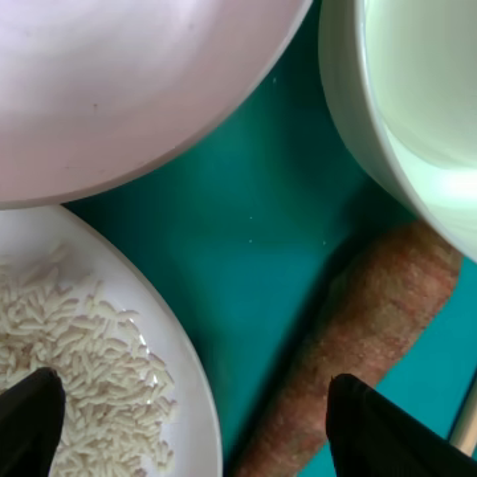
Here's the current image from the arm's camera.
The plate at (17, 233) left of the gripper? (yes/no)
Yes.

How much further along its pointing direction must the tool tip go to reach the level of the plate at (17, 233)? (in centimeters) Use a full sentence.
The forward offset of the plate at (17, 233) from the gripper's fingertips along the tool axis is 3.4 centimeters.

